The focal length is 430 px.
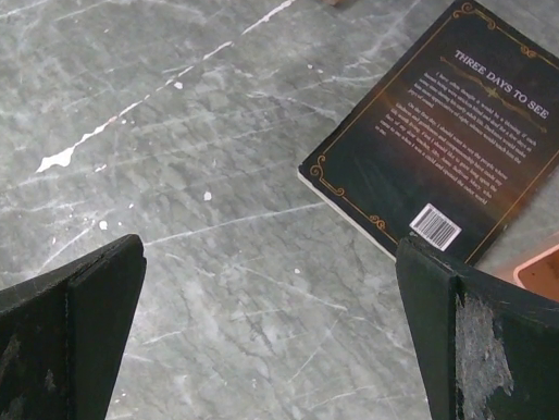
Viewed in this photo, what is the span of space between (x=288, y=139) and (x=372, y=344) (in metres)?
0.175

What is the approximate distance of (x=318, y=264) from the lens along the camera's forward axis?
1.096 ft

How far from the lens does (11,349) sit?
7.9 cm

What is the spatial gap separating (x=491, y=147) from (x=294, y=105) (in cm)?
16.2

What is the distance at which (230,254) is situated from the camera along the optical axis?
346 millimetres

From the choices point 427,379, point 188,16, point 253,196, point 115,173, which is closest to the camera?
point 427,379

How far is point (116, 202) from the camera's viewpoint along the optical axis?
0.373 m

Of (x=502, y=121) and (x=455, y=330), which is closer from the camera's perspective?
(x=455, y=330)

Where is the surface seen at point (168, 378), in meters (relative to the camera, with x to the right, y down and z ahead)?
(-0.085, 0.128, 0.331)

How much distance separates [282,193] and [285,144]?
0.043 meters

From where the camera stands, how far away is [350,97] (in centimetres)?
36.3

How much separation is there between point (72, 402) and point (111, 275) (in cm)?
3.5

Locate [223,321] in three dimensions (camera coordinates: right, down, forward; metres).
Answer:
(-0.043, 0.086, 0.335)

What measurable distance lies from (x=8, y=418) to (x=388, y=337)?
0.899 ft

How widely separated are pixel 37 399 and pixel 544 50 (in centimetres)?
39.5

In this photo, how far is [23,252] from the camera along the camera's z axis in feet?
1.230

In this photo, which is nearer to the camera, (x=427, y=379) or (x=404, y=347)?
(x=427, y=379)

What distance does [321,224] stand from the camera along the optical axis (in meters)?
0.341

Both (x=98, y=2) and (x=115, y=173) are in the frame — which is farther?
(x=98, y=2)

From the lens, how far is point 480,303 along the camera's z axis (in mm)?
85

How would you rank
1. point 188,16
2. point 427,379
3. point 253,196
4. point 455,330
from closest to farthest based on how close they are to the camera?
1. point 455,330
2. point 427,379
3. point 253,196
4. point 188,16

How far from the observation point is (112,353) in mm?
124

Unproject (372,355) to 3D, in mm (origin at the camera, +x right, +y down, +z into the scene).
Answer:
(67, 105, 313)
